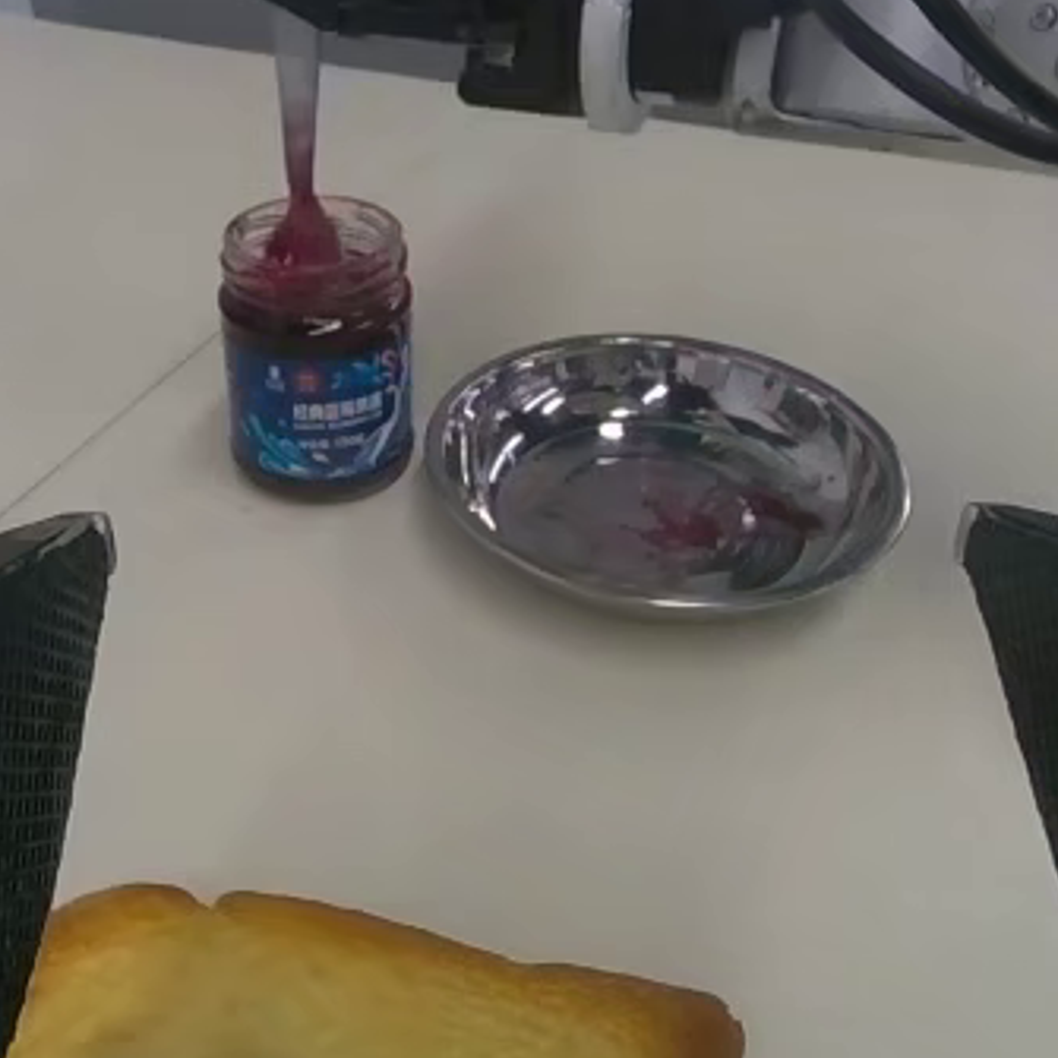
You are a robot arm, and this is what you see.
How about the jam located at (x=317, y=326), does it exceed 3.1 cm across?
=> yep
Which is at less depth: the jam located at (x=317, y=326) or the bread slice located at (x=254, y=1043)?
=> bread slice
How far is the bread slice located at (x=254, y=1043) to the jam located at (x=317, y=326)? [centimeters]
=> 18.8
